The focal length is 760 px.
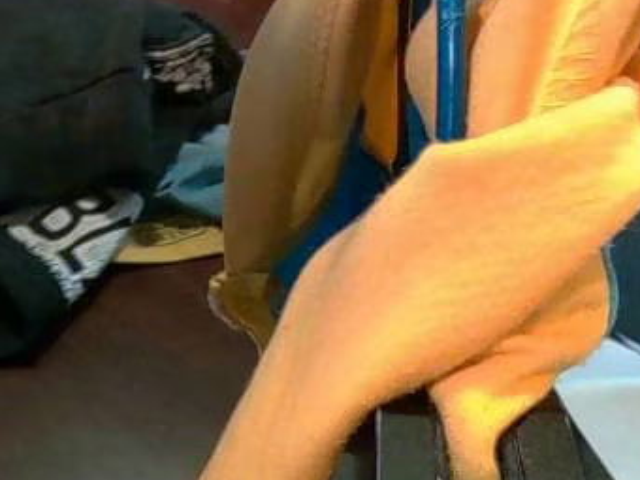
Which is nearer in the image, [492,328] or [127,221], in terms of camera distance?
[492,328]

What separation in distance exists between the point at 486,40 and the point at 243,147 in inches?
3.61

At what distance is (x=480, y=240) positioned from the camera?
0.247ft

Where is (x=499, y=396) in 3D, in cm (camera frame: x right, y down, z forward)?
(1.9, 1.6, 7.9)

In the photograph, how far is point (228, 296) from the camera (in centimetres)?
20.0

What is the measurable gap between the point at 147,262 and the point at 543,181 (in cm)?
32.2

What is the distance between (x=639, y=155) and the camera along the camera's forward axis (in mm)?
73

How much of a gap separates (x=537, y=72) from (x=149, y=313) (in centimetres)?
30.0

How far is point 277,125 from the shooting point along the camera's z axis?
0.505 ft

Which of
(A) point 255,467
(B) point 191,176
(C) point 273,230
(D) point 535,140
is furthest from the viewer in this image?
(B) point 191,176

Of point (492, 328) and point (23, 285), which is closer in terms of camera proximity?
point (492, 328)

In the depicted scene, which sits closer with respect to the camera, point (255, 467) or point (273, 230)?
point (255, 467)

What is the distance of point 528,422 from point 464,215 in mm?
23

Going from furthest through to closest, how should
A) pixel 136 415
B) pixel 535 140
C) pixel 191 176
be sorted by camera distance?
pixel 191 176 → pixel 136 415 → pixel 535 140

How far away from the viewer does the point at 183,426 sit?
31.6cm

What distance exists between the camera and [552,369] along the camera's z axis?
0.269 feet

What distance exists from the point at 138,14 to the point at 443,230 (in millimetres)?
380

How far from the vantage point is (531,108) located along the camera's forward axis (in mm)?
79

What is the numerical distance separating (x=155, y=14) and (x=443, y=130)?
0.37 m

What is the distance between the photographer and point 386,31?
12.8 centimetres

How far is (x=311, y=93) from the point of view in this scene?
16.0cm

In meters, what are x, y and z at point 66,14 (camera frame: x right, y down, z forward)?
(-0.132, -0.118, 0.421)

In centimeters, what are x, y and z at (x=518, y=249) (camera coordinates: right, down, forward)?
(2.0, 0.1, 7.5)
